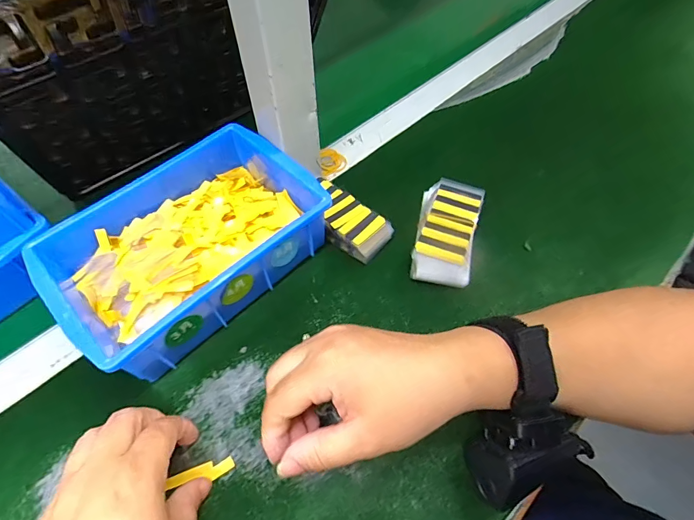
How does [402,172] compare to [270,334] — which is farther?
[402,172]

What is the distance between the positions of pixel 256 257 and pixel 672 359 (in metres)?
0.269

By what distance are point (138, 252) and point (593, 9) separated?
684 millimetres

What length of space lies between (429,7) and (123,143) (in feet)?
4.941

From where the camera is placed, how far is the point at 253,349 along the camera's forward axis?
30.3 centimetres

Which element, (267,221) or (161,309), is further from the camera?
(267,221)

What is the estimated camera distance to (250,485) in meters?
0.252

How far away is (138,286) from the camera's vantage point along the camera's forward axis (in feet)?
0.949

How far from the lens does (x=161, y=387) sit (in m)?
0.286

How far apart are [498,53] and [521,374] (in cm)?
48.4

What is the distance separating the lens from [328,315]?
31.7cm

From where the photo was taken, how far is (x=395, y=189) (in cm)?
41.9

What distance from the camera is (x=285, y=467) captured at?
20.9cm

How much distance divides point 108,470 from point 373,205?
31.6 centimetres

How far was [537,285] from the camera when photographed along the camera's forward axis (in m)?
0.328

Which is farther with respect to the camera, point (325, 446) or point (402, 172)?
point (402, 172)

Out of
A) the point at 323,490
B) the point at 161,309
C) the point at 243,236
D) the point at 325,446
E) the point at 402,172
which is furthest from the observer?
the point at 402,172

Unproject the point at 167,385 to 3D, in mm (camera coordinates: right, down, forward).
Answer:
(-133, 93, 288)

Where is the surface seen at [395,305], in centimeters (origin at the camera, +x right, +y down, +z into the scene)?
(4.0, 3.8, 32.1)

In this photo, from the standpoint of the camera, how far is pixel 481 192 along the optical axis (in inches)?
13.98

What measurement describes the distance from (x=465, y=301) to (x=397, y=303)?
0.188 feet

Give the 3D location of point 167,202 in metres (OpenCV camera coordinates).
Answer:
(-0.158, -0.050, 0.341)

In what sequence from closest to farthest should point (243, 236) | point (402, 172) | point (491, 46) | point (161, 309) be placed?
1. point (161, 309)
2. point (243, 236)
3. point (402, 172)
4. point (491, 46)
